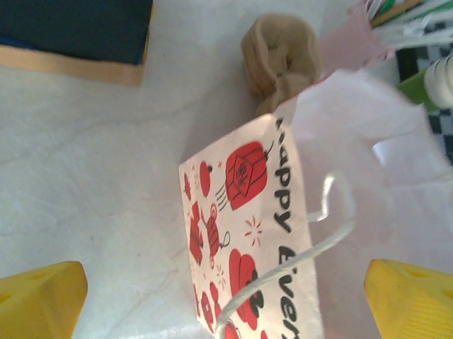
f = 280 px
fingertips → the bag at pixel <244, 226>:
11.5 centimetres
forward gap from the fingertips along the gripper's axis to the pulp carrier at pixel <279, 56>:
39.6 centimetres
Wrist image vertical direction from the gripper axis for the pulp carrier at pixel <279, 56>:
up
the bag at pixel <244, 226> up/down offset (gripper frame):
5.6 centimetres down
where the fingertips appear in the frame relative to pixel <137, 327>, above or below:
above
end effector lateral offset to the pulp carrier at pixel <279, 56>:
8.9 centimetres right
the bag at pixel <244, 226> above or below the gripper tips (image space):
above
